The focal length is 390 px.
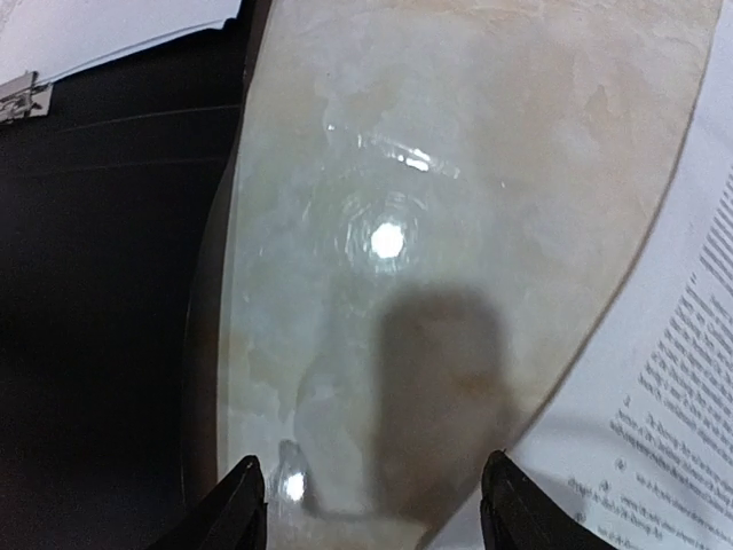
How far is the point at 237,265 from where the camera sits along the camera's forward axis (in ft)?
0.386

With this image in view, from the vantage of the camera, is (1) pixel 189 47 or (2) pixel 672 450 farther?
(1) pixel 189 47

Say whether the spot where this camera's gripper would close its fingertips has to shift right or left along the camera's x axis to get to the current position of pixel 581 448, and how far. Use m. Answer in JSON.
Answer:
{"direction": "right", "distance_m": 0.066}

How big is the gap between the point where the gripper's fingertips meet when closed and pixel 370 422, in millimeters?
19

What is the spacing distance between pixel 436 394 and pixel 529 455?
36 mm

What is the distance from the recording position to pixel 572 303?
0.107 m

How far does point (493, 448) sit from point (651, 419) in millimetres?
57

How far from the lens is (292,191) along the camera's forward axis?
0.385 ft

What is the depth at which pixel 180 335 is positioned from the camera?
0.115 m

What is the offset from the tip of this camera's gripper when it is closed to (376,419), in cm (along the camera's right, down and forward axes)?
(0.1, -1.0, 1.7)

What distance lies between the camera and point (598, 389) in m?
0.103

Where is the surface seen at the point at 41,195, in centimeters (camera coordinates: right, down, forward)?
(-14.3, -3.4, 12.7)

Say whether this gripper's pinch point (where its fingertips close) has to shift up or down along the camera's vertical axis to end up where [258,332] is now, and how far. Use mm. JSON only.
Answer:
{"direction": "up", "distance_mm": 35}

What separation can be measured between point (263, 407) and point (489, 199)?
93mm

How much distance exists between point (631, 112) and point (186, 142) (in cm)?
15.6

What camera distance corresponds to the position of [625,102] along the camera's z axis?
108 mm

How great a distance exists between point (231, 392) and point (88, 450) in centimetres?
7.5

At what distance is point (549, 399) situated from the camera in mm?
105

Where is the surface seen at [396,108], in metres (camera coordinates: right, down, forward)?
(0.009, -0.052, 0.116)

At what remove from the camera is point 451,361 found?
0.109m

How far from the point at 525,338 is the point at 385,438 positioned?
51 mm

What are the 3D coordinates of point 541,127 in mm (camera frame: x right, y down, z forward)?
(55, -47, 111)

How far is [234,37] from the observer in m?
0.123

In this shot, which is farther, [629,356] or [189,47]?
[189,47]
